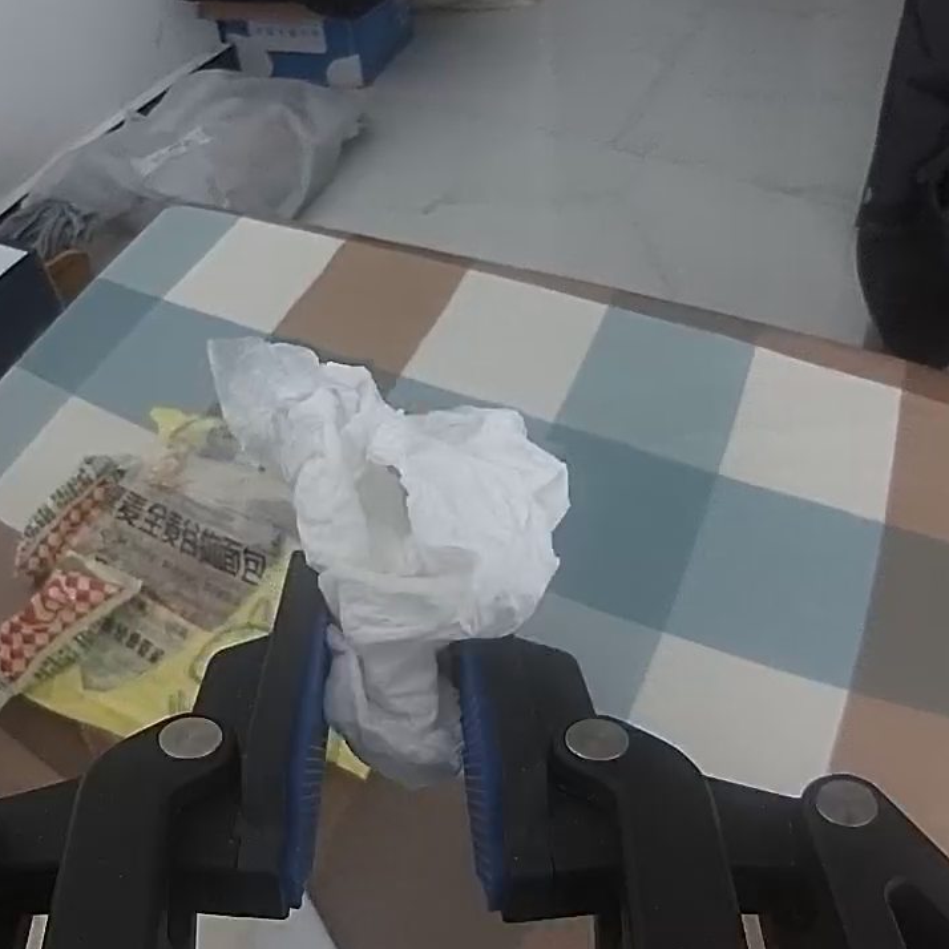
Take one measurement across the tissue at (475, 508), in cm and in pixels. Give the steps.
Physical size ≈ 3.6 cm
Endpoints: (311, 566), (567, 476)
Size in pixels = √((567 − 311)² + (566 − 476)²) = 271 px
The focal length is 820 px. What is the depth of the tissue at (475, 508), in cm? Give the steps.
Distance = focal length × physical size / size in pixels = 820 × 3.6 / 271 = 10.9 cm
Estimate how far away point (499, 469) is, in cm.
10.9
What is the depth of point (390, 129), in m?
1.28
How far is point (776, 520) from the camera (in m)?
0.25
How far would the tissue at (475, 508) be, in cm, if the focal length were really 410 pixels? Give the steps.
Distance = focal length × physical size / size in pixels = 410 × 3.6 / 271 = 5.4 cm
